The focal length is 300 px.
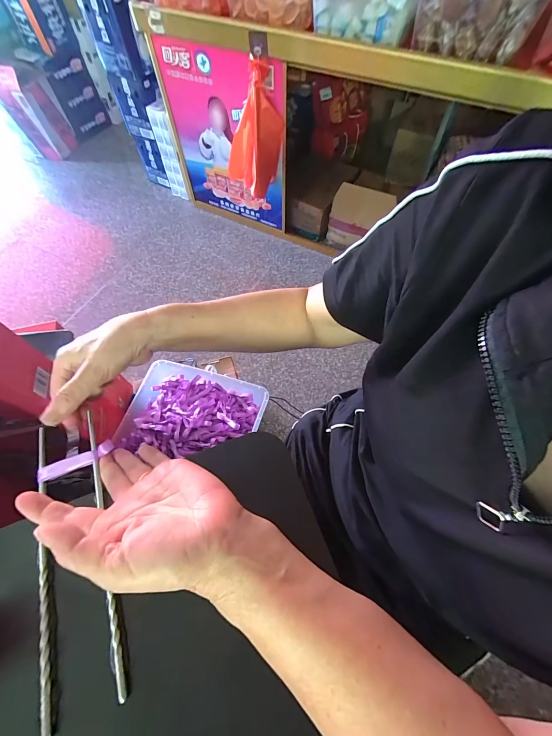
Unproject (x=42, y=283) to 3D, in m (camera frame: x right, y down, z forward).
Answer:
(-1.162, -0.419, 1.496)

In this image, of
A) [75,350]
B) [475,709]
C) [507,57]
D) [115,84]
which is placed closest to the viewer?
[475,709]

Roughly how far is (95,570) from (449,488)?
0.24 m

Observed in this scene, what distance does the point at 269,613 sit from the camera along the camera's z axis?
0.586ft

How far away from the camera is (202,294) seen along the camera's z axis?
4.564 feet

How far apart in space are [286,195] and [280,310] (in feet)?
4.58

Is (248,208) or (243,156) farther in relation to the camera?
(248,208)

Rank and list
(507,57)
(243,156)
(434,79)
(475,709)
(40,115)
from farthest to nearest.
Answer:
(40,115)
(243,156)
(434,79)
(507,57)
(475,709)

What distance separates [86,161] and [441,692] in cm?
290.9

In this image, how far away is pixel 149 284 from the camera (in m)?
1.45

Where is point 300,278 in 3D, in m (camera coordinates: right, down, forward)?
(0.119, -0.433, 1.447)

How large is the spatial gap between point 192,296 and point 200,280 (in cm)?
10.8

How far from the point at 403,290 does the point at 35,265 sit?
1.97 m

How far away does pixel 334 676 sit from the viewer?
16.8cm

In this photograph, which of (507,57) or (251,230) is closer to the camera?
(507,57)

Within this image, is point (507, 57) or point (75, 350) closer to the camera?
point (75, 350)

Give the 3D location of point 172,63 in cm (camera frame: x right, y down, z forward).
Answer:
(-41.4, -121.2, 119.6)

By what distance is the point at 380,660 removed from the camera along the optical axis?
0.17 m

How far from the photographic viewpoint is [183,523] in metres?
0.20

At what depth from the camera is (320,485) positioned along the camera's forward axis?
1.623ft

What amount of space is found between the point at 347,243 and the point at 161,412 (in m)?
1.20

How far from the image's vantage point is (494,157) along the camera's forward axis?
15.5 cm

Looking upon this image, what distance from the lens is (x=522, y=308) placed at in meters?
0.16
